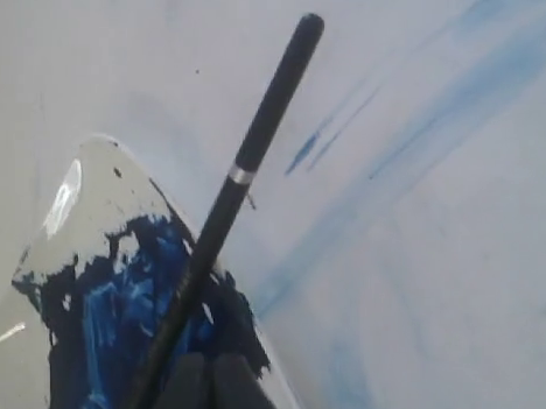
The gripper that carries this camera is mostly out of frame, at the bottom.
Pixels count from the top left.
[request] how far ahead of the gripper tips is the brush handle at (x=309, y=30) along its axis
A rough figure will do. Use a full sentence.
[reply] In the gripper's forward direction, the gap from the tips to the brush handle at (x=309, y=30) measures 0.14 m.
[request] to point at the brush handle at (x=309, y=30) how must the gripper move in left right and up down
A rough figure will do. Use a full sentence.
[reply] To center the brush handle at (x=309, y=30) on the tool axis, the gripper moves 0.04 m to the right and 0.07 m up.
